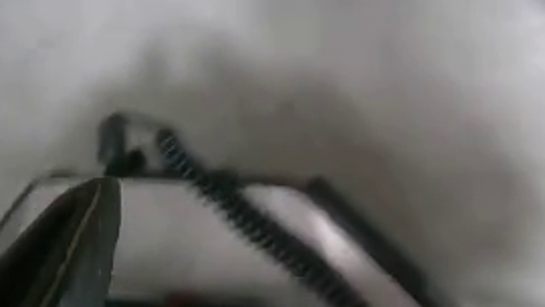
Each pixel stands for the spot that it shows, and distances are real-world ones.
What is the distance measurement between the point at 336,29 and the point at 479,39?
0.498 ft

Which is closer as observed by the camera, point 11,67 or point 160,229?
point 160,229

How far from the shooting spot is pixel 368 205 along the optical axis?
72.5 cm

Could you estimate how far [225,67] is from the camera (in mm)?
771

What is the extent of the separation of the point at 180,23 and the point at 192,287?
361 millimetres

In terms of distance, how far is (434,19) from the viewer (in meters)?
0.689

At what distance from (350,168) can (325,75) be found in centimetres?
10.5

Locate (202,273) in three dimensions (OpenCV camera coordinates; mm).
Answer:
(-55, 97, 532)

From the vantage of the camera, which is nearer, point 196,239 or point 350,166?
point 196,239

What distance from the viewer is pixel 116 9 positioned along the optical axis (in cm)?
81.5

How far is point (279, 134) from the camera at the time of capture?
75.6 centimetres

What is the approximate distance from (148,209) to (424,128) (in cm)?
31.7

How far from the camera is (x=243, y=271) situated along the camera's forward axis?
51.8 cm

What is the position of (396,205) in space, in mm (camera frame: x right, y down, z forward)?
(137, 56, 716)

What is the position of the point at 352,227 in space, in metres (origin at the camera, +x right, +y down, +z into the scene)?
(0.062, 0.056, 0.501)

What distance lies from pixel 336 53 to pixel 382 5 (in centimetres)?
7.0

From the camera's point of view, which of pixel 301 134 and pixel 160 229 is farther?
pixel 301 134

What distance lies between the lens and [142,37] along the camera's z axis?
806mm

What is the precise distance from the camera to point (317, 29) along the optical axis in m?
0.731

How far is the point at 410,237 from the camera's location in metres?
0.713

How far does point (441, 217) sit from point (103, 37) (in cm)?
45.1
